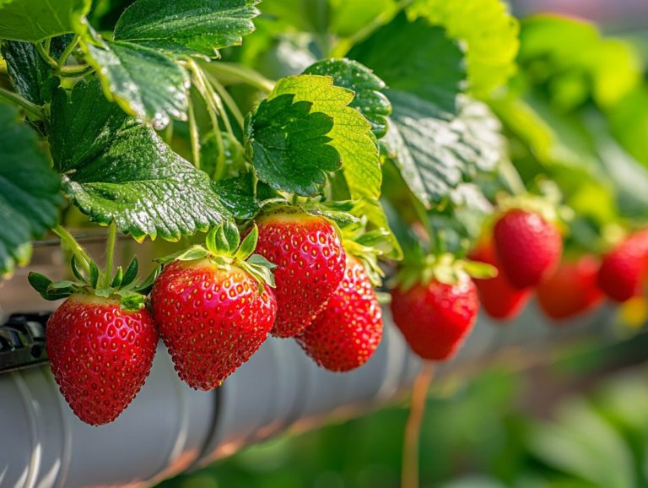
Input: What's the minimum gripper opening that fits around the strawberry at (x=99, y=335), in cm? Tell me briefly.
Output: The breadth of the strawberry at (x=99, y=335) is about 3.3 centimeters.
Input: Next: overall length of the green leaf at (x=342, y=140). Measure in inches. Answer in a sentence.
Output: The length of the green leaf at (x=342, y=140) is about 2.4 inches.
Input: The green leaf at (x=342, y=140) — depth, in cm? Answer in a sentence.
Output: From the viewpoint of this photo, the green leaf at (x=342, y=140) is 39.7 centimeters away.
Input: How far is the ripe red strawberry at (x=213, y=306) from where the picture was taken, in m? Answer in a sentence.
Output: Relative to the camera, the ripe red strawberry at (x=213, y=306) sits at a depth of 0.380 meters.
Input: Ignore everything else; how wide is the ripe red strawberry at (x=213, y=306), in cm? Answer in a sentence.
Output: The physical width of the ripe red strawberry at (x=213, y=306) comes out to 3.6 centimeters.
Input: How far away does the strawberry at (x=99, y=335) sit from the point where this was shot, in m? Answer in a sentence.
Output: Along the camera's viewing axis, the strawberry at (x=99, y=335) is 0.376 meters out.
